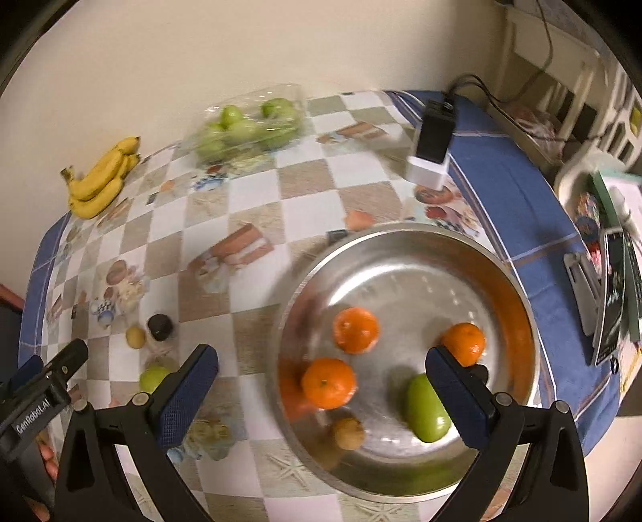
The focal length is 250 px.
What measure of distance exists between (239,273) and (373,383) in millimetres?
166

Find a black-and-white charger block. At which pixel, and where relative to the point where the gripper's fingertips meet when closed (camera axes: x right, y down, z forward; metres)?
(431, 147), offset (0.121, -0.178, 0.095)

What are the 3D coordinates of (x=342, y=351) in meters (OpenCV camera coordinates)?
(0.019, 0.063, 0.202)

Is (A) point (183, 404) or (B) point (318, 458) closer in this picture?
(A) point (183, 404)

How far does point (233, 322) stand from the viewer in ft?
0.735

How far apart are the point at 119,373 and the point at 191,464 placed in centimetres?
14.3

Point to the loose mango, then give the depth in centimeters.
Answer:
[152, 377], 17.4 centimeters

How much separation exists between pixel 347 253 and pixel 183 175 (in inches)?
12.02

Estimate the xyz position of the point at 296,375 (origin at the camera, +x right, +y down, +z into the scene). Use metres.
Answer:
(-0.019, 0.079, 0.186)

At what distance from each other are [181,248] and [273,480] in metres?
0.272

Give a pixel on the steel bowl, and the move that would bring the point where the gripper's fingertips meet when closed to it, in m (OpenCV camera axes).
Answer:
[495, 294], offset (0.164, -0.019, 0.059)

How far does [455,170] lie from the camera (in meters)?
0.272

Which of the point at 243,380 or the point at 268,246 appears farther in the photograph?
the point at 268,246

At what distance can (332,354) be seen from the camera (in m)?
0.201

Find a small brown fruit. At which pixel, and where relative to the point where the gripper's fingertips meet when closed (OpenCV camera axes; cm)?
(346, 434), offset (1.9, 8.1, 2.7)

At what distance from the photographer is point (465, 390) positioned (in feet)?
0.225

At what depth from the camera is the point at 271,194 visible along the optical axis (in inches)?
11.09

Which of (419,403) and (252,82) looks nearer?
(419,403)

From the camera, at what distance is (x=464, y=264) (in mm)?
203

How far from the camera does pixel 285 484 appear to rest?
0.156 metres

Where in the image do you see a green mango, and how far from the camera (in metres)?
(425, 407), 0.146 metres

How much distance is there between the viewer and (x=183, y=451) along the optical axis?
0.566 ft
